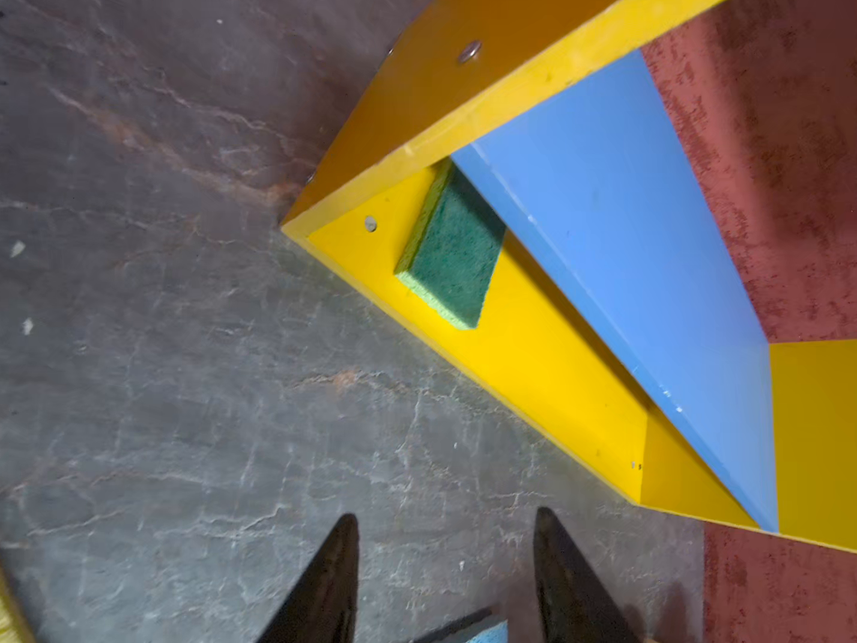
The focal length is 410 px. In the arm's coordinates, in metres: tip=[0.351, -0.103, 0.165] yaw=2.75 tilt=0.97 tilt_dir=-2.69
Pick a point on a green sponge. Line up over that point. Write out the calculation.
Green sponge: pixel (445, 268)
Spot straight below the gripper: (224, 459)
Error right in the picture ≈ 0.121 m
Error up in the picture ≈ 0.108 m
Picture right, in the arm's axes = (cos(yaw), sin(yaw)) = (cos(2.75), sin(2.75)) = (-0.924, 0.382)
Picture up, in the arm's axes = (-sin(yaw), cos(yaw)) = (-0.382, -0.924)
Move = error right × picture right + error up × picture up = 0.121 × (-0.924, 0.382) + 0.108 × (-0.382, -0.924) = (-0.153, -0.054) m
Goal = tip + move = (0.351, -0.103) + (-0.153, -0.054) = (0.198, -0.157) m
Length of the move = √((-0.153)² + (-0.054)²) = 0.162 m
Already lined up (within 0.02 m)? 0.162 ≥ 0.02, so no
